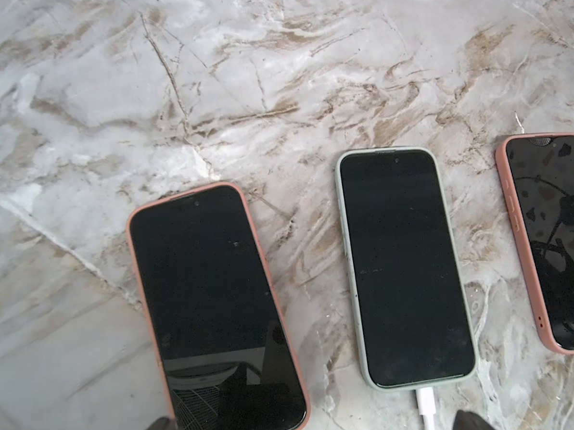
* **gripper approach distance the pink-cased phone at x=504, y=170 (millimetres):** 173
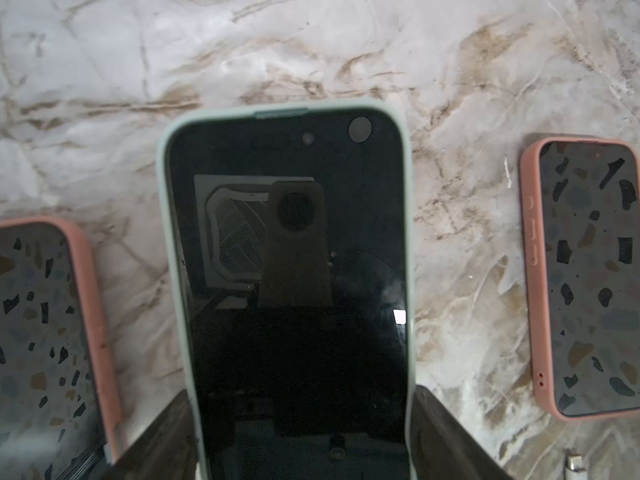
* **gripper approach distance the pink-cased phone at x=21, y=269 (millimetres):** 29
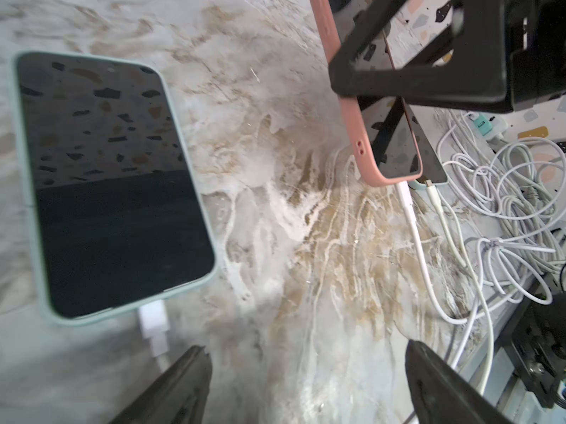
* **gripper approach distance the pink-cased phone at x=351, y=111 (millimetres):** 82
